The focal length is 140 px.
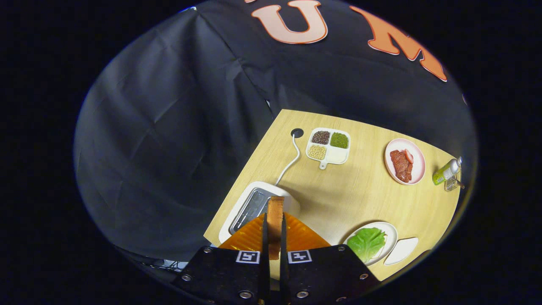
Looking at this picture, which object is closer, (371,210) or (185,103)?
(371,210)

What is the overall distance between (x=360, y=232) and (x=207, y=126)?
92.2cm

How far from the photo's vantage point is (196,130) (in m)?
0.668

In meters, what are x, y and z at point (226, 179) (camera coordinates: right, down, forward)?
(-0.351, 0.176, 0.950)

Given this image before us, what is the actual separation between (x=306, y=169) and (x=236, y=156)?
2.154ft

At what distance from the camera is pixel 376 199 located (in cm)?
33.9

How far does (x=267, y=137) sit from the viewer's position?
0.617 m

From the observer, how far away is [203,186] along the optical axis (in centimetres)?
80.5

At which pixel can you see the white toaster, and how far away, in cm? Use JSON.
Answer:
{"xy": [253, 203], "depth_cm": 29.8}

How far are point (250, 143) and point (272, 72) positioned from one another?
592 millimetres

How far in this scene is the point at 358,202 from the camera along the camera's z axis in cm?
35.7

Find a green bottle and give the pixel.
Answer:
(445, 172)

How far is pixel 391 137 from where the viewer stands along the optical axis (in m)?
0.424

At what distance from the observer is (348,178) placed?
41.3cm

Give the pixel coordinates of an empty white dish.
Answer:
(402,250)

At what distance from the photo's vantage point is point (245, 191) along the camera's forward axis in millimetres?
317

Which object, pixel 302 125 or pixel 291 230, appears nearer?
pixel 291 230

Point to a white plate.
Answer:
(391,233)

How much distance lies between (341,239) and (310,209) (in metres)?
0.156

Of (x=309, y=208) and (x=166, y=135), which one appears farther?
(x=166, y=135)

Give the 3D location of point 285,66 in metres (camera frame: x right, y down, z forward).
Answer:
(0.056, -0.574, 0.598)
